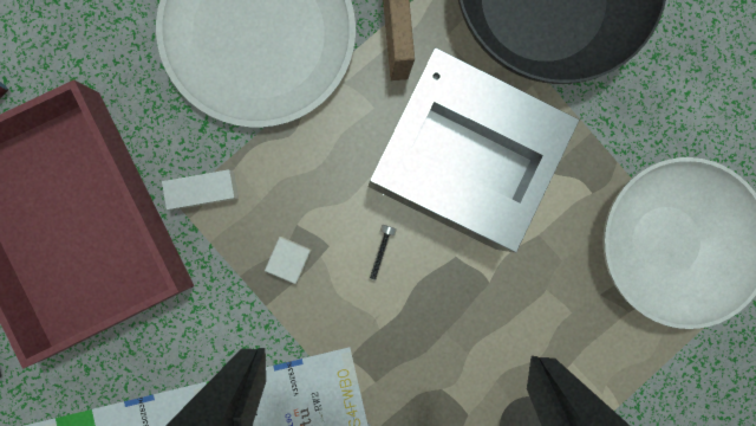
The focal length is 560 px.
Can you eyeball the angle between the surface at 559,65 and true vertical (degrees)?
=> 49°
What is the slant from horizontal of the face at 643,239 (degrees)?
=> 0°
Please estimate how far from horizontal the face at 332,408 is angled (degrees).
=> 0°
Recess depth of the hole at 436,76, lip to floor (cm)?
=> 1 centimeter
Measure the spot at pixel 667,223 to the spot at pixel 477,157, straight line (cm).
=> 16 centimeters
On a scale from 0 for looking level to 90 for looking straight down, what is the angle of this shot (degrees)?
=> 87°
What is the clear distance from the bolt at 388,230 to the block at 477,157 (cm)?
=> 2 centimeters
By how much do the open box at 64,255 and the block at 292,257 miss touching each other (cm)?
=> 5 centimeters
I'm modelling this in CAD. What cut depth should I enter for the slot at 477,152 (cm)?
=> 3 centimeters
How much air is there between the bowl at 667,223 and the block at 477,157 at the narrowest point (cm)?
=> 5 centimeters
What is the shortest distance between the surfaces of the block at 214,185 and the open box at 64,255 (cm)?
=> 1 centimeter
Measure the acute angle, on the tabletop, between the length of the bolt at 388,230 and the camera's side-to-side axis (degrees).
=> 72°
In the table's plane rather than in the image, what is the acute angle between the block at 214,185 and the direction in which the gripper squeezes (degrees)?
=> 12°
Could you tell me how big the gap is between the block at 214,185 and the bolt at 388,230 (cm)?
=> 11 centimeters
